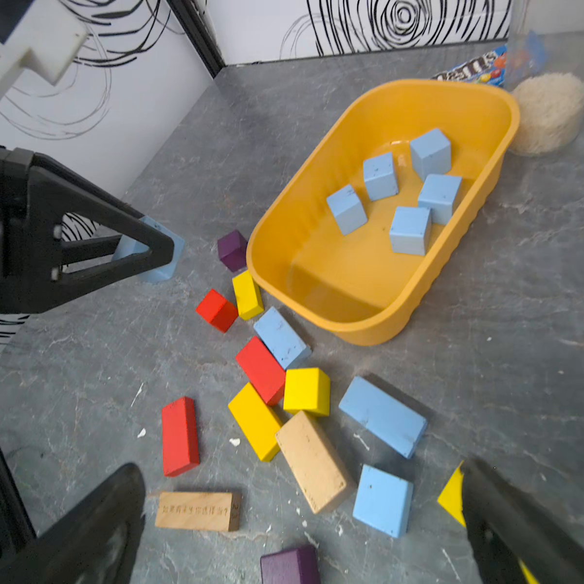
The length of the yellow brick at (x=257, y=420) is about 6.0 cm.
The physical width of the yellow brick at (x=257, y=420) comes out to 3.2 cm.
Of the purple cube at (x=231, y=244) and the yellow brick at (x=257, y=420), the lower depth value goes to the yellow brick.
